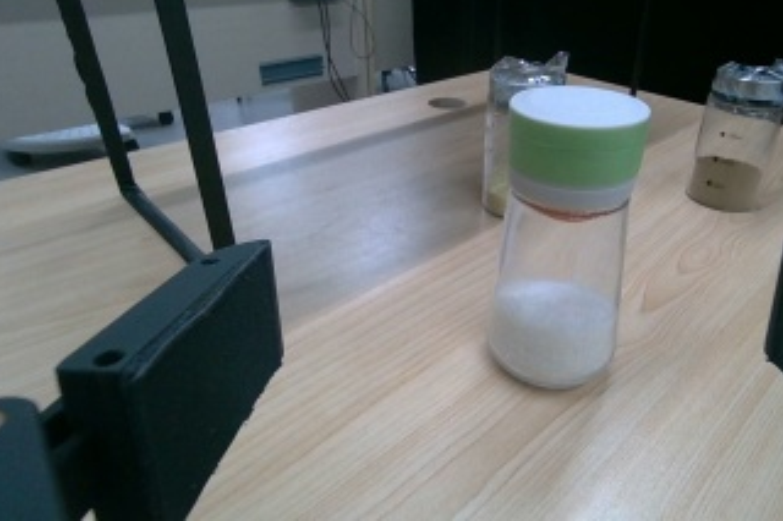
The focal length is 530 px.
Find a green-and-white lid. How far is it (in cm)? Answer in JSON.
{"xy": [578, 128], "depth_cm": 21.3}
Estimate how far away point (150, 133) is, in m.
2.13
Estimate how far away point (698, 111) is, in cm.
75.9
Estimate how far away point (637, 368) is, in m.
0.30
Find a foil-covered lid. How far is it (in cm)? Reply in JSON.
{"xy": [747, 84], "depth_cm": 44.7}
